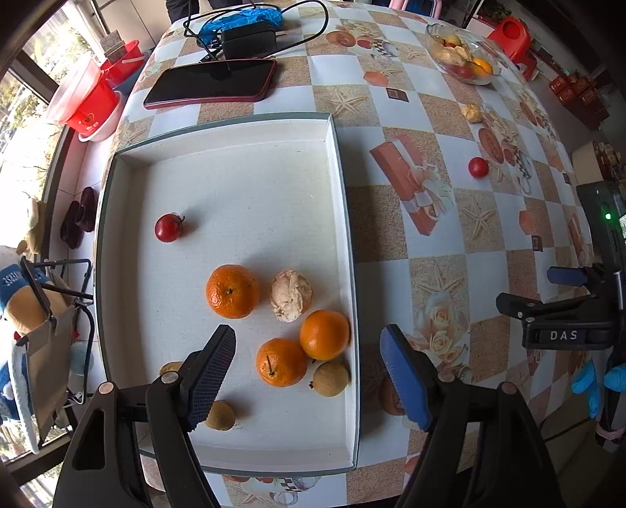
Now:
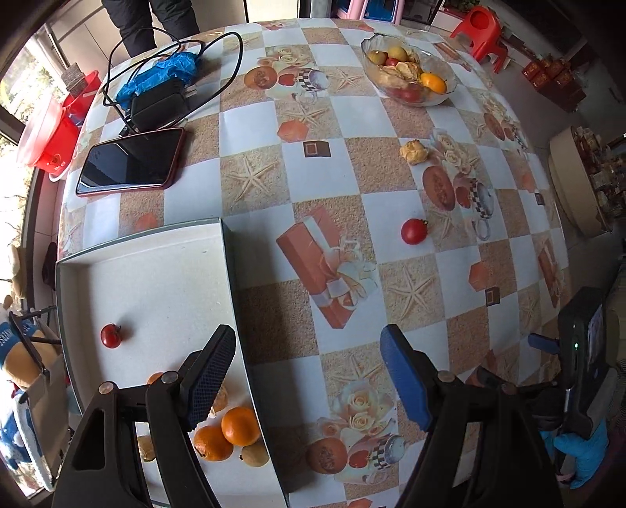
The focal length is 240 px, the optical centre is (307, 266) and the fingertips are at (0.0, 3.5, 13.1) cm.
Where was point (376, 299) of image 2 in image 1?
[453, 216]
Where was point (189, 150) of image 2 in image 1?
[279, 77]
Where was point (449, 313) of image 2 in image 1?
[507, 245]
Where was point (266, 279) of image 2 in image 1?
[360, 182]
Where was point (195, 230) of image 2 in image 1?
[298, 125]
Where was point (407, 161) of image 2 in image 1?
[466, 118]
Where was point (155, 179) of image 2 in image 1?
[245, 92]
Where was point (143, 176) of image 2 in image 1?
[231, 89]
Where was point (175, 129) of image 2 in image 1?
[265, 60]
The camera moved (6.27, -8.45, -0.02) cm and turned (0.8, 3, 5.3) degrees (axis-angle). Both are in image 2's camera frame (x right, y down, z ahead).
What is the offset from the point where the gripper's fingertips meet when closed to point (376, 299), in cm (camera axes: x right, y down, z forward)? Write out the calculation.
In image 1: (453, 216)
Lens distortion: too large to triangulate
Estimated depth ≈ 19.9 cm
Right of the camera ≈ 5.9 cm
Down from the camera ≈ 2.8 cm
From the fingertips = (right, down, depth) − fingertips = (5.9, 2.8, 19.9) − (0.0, 3.5, 13.1) = (5.9, -0.7, 6.8) cm
Between the fingers? no
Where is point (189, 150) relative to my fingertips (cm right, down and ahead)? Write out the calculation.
In image 1: (279, 77)
Lens distortion: too large to triangulate
Estimated depth ≈ 20.8 cm
Right of the camera ≈ -12.4 cm
Down from the camera ≈ -12.2 cm
From the fingertips = (right, down, depth) − fingertips = (-12.4, -12.2, 20.8) − (0.0, 3.5, 13.1) = (-12.4, -15.7, 7.7) cm
Between the fingers? no
